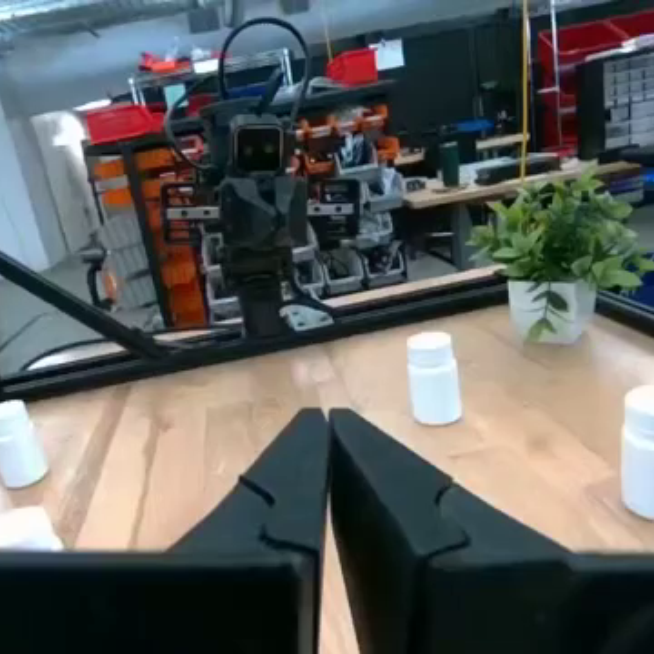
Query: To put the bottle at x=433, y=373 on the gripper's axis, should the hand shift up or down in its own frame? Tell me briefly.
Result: Shift down.
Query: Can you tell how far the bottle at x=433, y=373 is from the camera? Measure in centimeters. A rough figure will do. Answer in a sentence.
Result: Relative to the camera, the bottle at x=433, y=373 sits at a depth of 47 cm.
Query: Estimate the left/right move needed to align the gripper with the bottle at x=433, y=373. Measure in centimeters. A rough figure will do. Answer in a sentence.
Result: Relative to the jaws, the side-to-side position of the bottle at x=433, y=373 is 12 cm to the right.
